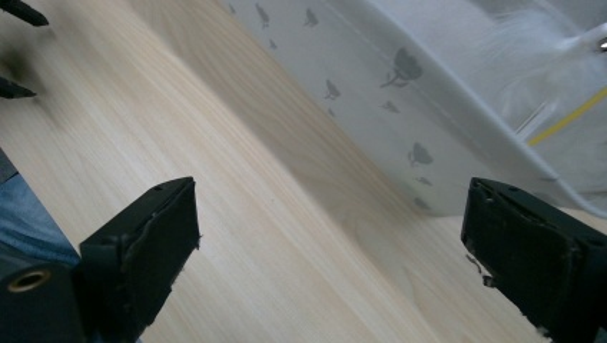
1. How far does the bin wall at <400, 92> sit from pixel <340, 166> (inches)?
6.4 inches
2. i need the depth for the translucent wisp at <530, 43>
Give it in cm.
35.6 centimetres
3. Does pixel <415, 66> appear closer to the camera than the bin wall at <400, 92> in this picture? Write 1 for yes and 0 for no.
1
